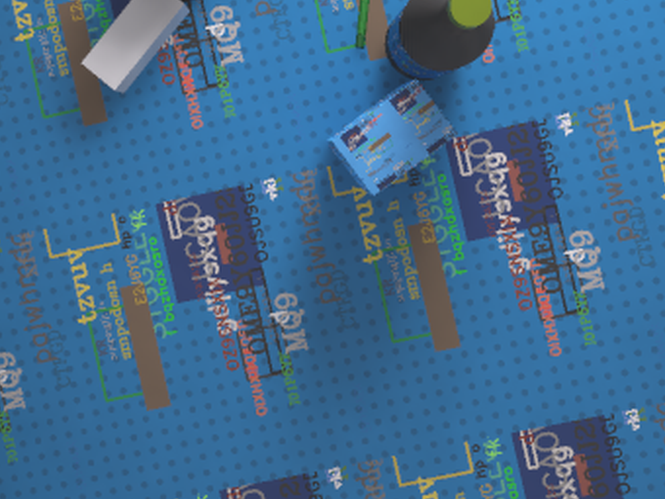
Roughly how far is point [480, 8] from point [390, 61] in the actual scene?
0.299 m

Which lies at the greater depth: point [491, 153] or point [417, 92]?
Point [491, 153]

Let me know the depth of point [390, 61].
1.091 m

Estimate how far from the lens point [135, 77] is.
1.084 m

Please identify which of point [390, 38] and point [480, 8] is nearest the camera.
Point [480, 8]

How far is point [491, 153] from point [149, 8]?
0.373 m

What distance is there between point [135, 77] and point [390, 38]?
0.264 m

